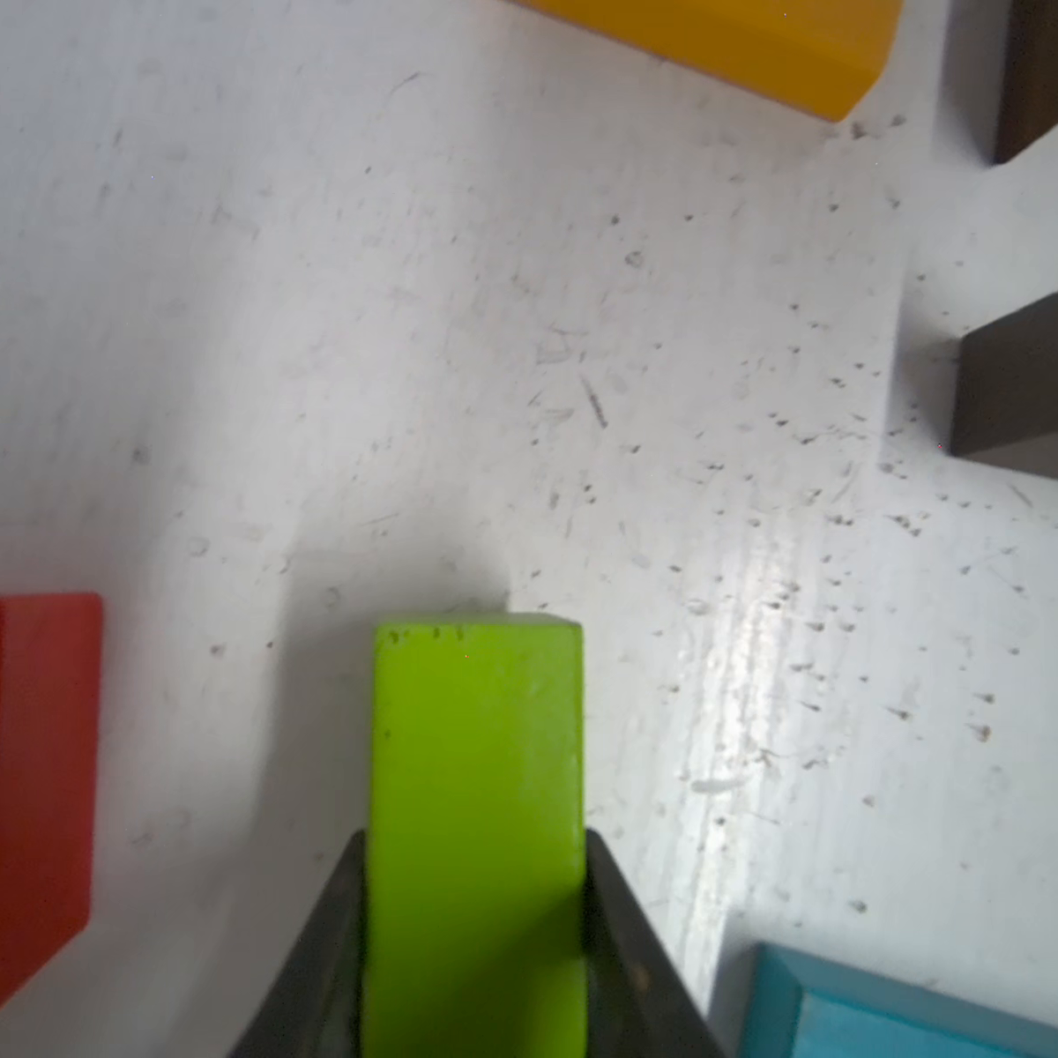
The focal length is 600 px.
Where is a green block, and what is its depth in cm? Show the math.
Location: (479, 857)
Edge pixels: (368, 836), (584, 836)
Size in pixels = 584 - 368 = 216 px
True size ≈ 2.9 cm
Depth = focal length · true size / size in pixels = 600 · 2.9 / 216 = 8.1 cm
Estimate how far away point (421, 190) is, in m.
0.131
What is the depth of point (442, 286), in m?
0.129
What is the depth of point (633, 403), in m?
0.128
